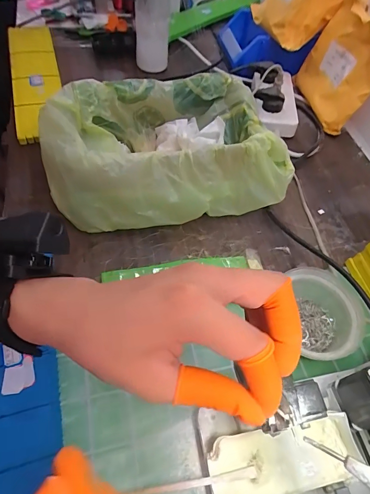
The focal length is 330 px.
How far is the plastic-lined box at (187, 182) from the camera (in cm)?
44.2
